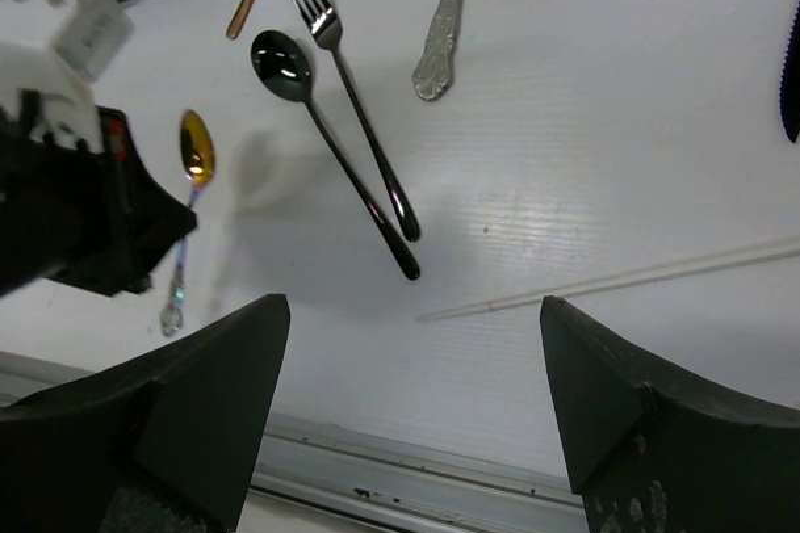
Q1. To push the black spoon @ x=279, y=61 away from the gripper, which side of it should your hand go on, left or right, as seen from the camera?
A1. right

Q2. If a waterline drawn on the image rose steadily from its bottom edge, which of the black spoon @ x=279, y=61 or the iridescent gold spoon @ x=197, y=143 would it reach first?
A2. the iridescent gold spoon

